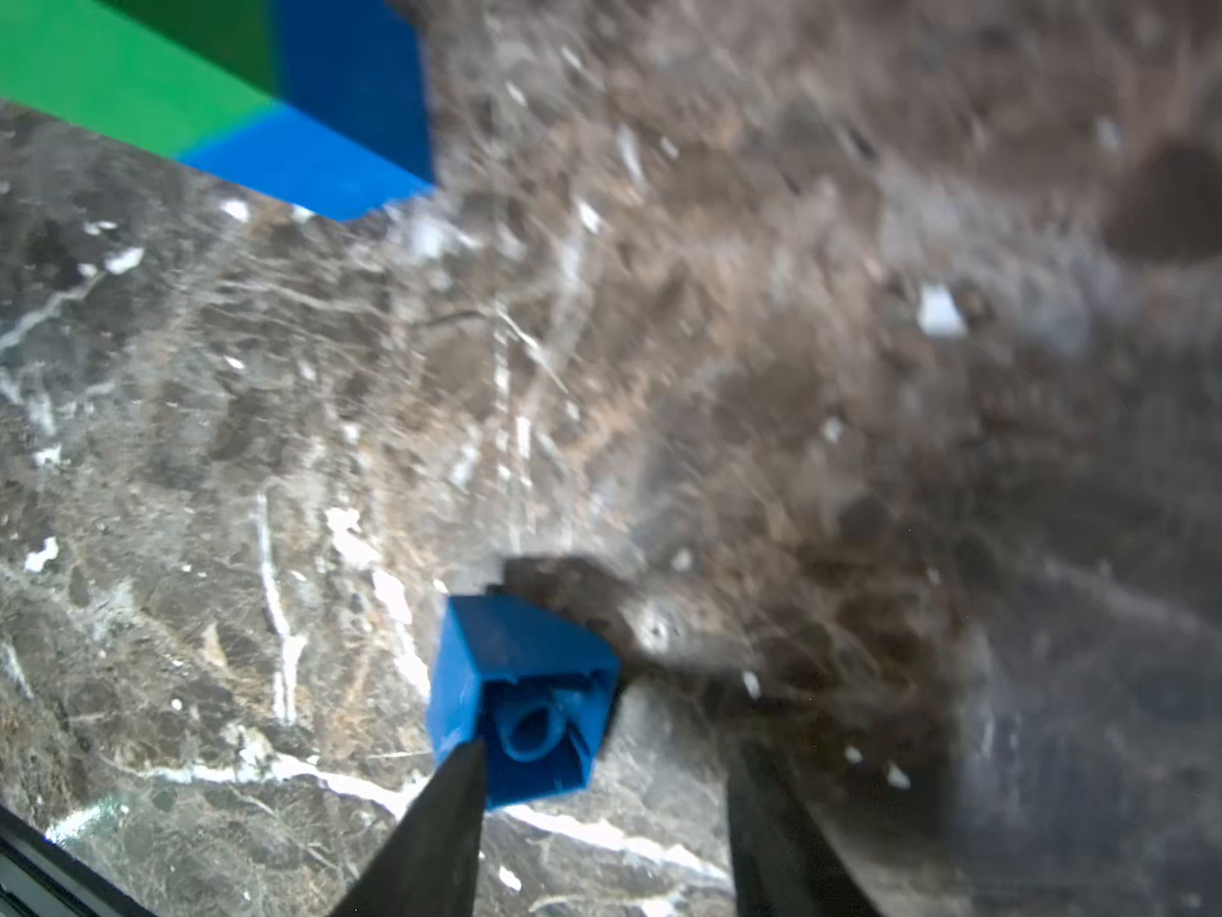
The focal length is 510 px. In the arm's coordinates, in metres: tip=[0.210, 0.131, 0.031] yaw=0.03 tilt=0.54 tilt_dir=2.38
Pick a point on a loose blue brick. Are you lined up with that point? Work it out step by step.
Loose blue brick: pixel (522, 689)
Where the gripper would land: (640, 702)
Error right in the image ~ -0.021 m
Error up in the image ~ 0.007 m
Image right, in the arm's axes = (cos(yaw), sin(yaw)) = (cos(0.03), sin(0.03)) = (1.000, 0.030)
Image up, in the arm's axes = (-sin(yaw), cos(yaw)) = (-0.030, 1.000)
Move = error right * image right + error up * image up = -0.021 * (1.000, 0.030) + 0.007 * (-0.030, 1.000) = (-0.021, 0.006) m
New position = tip + move = (0.210, 0.131) + (-0.021, 0.006) = (0.189, 0.137) m
Distance to move = sqrt((-0.021)**2 + 0.006**2) = 0.022 m
Lined up (within 0.02 m)? 0.022 >= 0.02, so no
